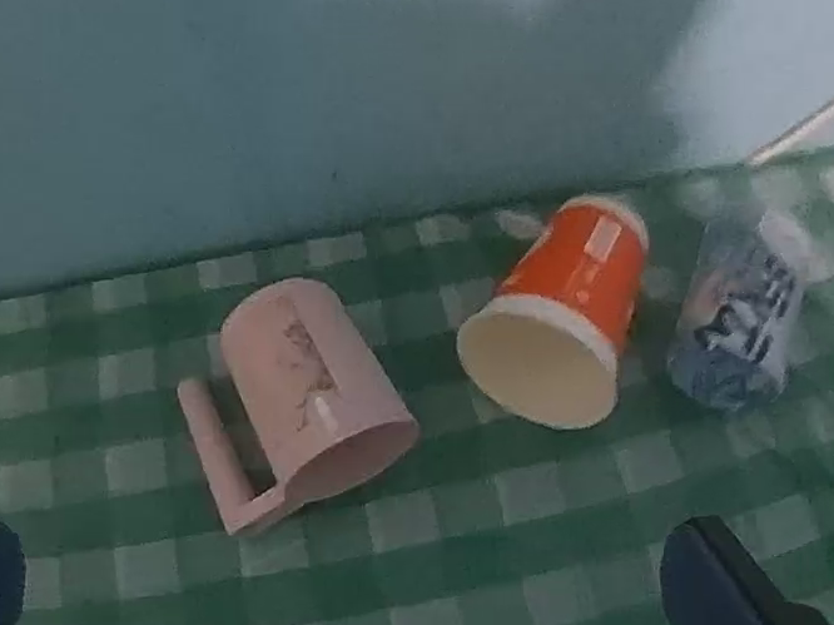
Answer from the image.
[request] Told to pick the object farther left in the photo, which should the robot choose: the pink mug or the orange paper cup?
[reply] the pink mug
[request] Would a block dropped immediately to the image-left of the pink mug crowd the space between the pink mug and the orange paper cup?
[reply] no
